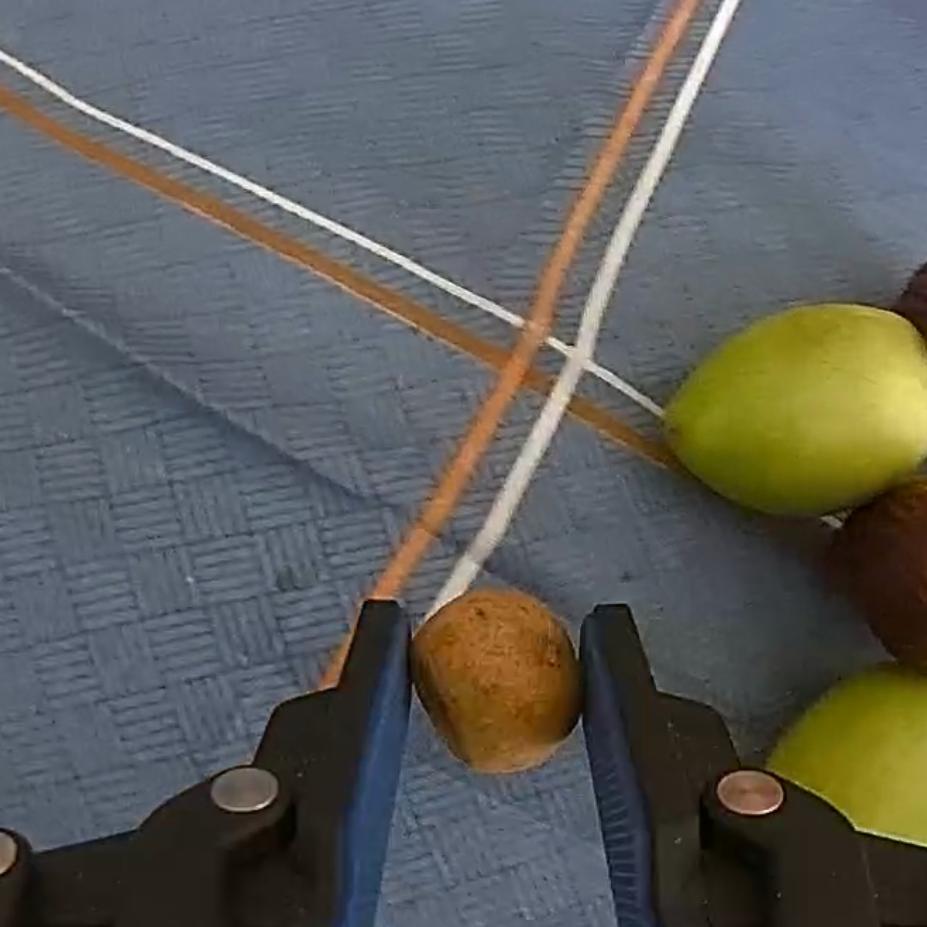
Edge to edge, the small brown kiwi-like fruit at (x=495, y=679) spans 0.9 inches.
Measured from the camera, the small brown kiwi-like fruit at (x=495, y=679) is 4.2 inches away.
